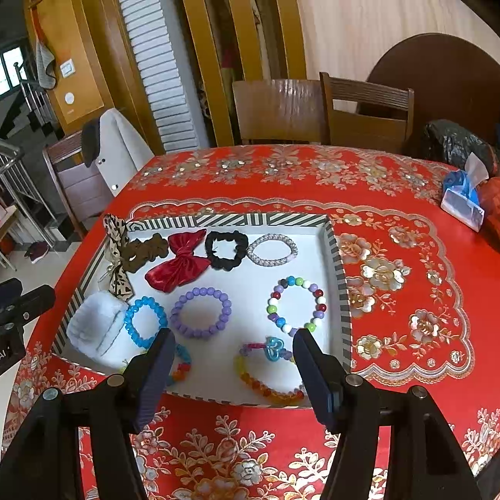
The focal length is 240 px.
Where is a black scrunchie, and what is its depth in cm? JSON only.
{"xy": [227, 264], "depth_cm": 29.4}
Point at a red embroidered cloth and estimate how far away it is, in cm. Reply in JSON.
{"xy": [430, 289], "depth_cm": 22.8}
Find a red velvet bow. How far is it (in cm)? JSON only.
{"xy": [182, 269], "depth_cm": 28.4}
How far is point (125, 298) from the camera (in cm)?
27.8
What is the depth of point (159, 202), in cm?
42.9
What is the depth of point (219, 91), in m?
0.782
